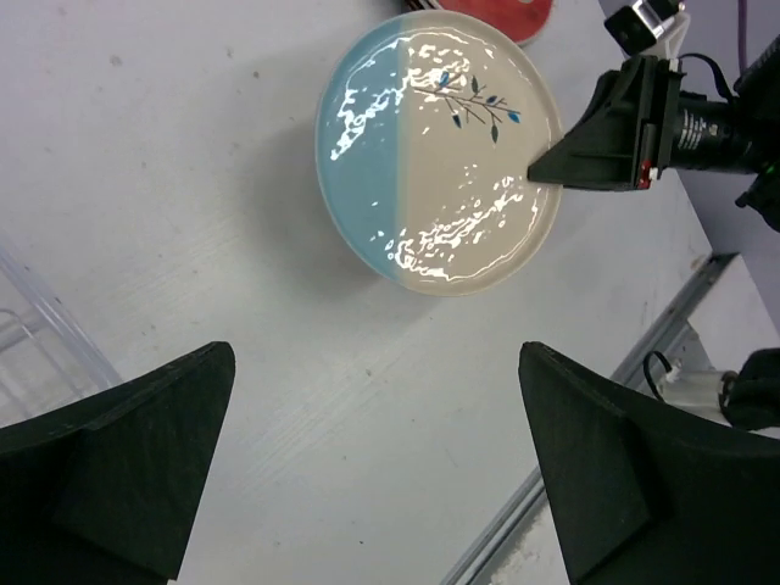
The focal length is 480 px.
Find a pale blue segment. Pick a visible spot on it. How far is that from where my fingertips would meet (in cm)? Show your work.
Where the fingertips would meet: at (374, 351), depth ≈ 14.9 cm
Pale blue segment: at (358, 165), depth ≈ 32.4 cm
Ahead = object depth − fingertip depth = 32.4 − 14.9 = 17.5 cm
Right of the fingertips ≈ -1.8 cm
Down from the fingertips ≈ -10.7 cm
Straight-line distance = √(ahead² + right² + down²) = √(17.5² + (-1.8)² + (-10.7)²) = 20.6 cm
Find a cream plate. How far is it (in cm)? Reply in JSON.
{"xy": [440, 112], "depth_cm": 34.6}
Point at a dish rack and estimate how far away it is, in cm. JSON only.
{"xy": [53, 366], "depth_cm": 32.4}
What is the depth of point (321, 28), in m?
0.448
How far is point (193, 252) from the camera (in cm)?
37.5
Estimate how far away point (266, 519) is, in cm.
38.3
